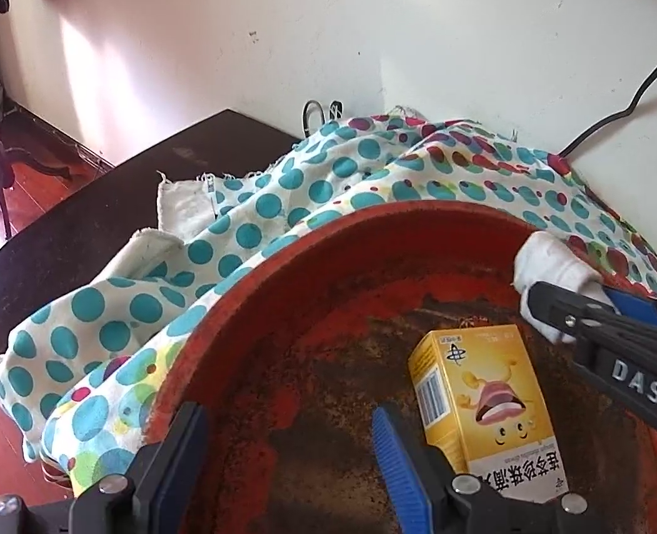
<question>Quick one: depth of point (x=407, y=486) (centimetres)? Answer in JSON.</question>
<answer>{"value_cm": 7.5}</answer>
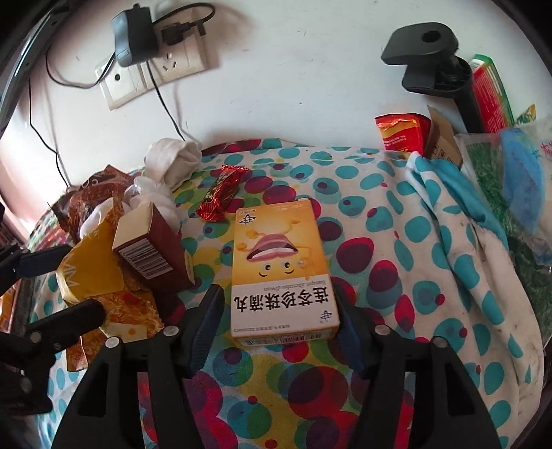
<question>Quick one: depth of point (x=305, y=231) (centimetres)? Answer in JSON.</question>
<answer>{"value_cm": 11.9}</answer>
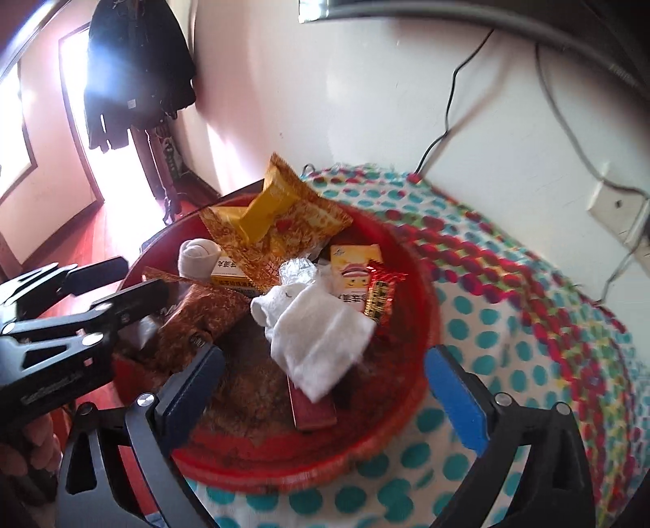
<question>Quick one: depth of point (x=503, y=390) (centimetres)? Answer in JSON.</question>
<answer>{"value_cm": 17.2}</answer>
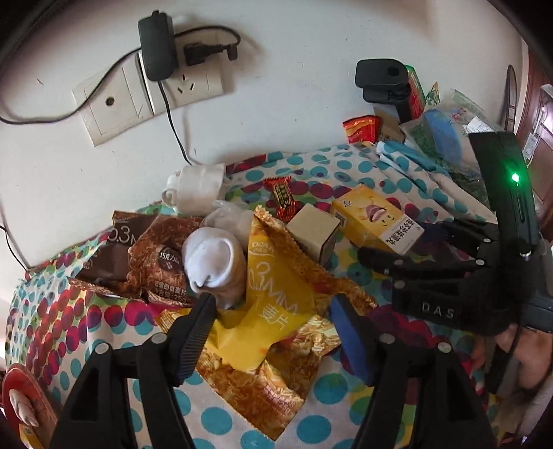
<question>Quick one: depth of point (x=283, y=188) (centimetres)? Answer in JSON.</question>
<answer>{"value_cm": 22.7}</answer>
